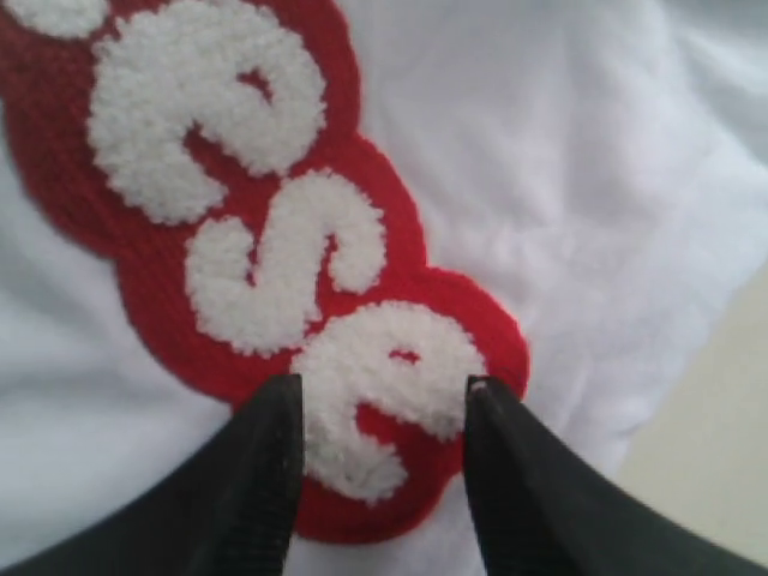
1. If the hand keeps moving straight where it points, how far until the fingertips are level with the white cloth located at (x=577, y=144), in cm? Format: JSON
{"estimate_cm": 5.8}
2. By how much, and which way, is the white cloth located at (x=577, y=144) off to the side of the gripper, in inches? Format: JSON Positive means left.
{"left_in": -2.0}
